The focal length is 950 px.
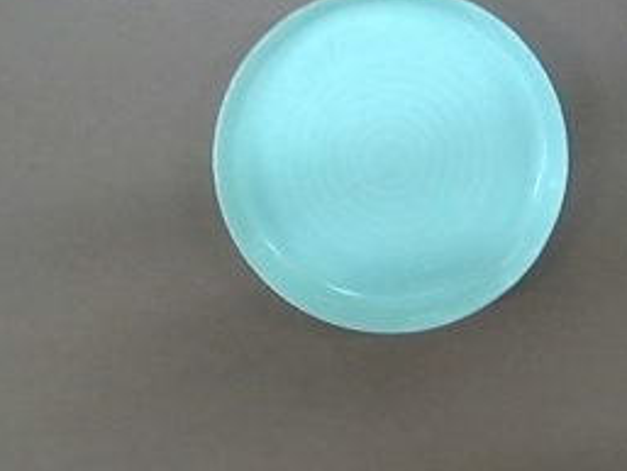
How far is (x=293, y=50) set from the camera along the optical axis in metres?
0.48

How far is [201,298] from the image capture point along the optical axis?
0.53 meters

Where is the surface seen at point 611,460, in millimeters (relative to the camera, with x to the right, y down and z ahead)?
(172, 129, 545)

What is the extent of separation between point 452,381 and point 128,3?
272 mm

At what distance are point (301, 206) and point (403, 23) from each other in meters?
0.11

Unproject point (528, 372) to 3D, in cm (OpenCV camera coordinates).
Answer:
(12.1, 7.7, 53.3)

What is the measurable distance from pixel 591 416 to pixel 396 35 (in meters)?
0.24

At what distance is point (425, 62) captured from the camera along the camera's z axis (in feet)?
1.58

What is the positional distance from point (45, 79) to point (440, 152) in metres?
0.21

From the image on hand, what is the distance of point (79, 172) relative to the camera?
51.4cm

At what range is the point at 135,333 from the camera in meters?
0.54

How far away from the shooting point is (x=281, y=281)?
1.679ft

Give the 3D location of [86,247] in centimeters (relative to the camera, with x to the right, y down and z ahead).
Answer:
(-12.4, 0.6, 52.5)

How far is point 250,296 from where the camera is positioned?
529 mm

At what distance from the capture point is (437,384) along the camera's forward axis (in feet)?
1.76

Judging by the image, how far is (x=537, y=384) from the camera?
53.5 centimetres

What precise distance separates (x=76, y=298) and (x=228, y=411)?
106 millimetres
